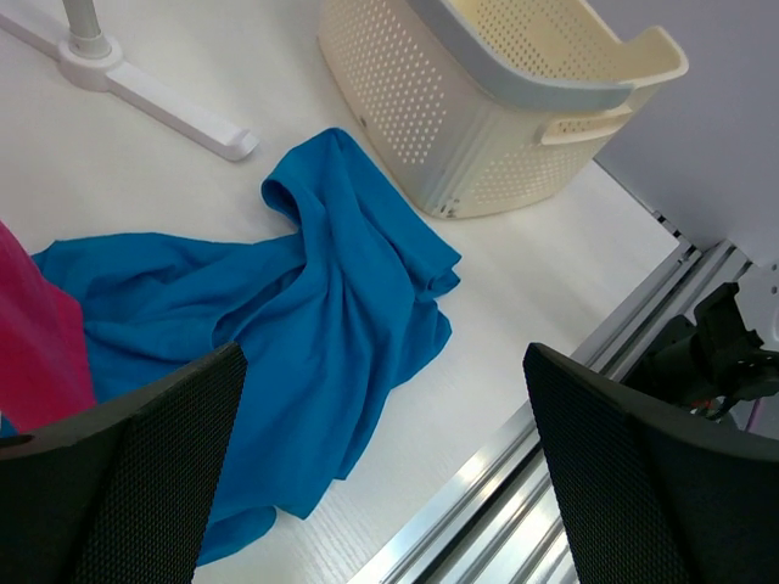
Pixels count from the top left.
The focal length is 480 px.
To reach the basket at (485, 100), the cloth at (329, 309) would have to move horizontally in the image, toward the right.
Along the image's vertical axis, the cloth at (329, 309) is displaced from the basket at (485, 100) in this direction: down.
